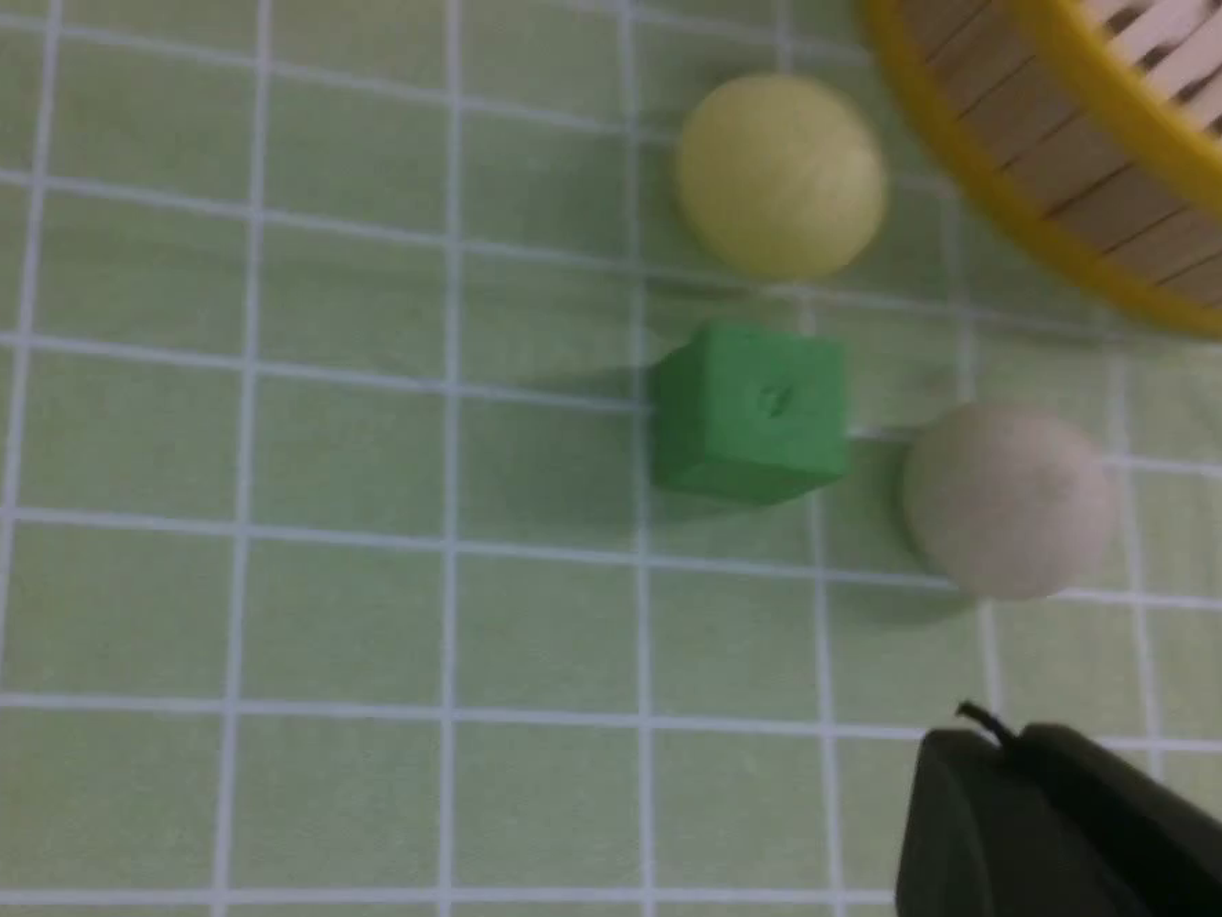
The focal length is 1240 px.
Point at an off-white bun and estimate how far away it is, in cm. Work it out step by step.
Position in the image: (1007, 498)
Edge pixels: (1009, 404), (1009, 600)
Apparent span = 600 − 404 = 196 px
Physical span ≈ 5.4 cm
Distance from the camera = focal length × physical span ÷ apparent span = 1240 × 5.4 ÷ 196 = 34.2 cm
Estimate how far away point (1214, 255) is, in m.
0.33
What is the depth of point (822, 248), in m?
0.33
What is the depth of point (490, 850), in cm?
28.8
